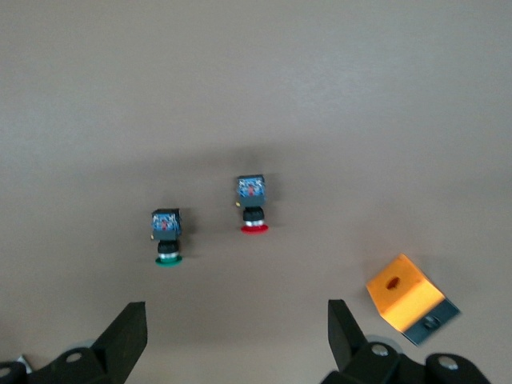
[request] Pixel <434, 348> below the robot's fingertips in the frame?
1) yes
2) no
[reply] 1
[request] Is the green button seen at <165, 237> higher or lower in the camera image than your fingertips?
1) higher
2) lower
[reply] 1
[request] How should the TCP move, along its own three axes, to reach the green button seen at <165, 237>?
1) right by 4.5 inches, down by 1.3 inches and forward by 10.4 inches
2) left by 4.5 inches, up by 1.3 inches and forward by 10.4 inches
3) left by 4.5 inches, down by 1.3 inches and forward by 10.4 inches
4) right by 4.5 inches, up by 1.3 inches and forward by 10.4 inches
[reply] 3
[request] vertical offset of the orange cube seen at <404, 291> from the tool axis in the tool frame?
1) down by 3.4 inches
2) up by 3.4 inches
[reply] 1
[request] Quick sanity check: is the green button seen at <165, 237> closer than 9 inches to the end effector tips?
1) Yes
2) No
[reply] 2
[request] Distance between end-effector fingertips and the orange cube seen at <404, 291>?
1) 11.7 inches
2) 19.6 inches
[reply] 1
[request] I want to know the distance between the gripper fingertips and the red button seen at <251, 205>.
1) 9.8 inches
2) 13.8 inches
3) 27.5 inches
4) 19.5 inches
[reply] 1
